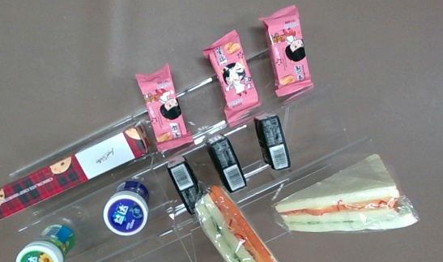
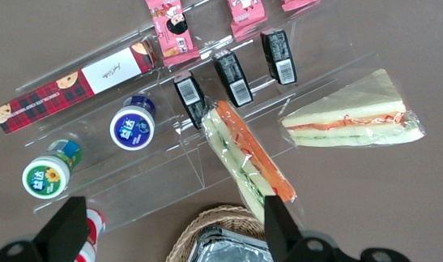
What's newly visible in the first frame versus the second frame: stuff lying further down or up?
Up.
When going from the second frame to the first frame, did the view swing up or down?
Up.
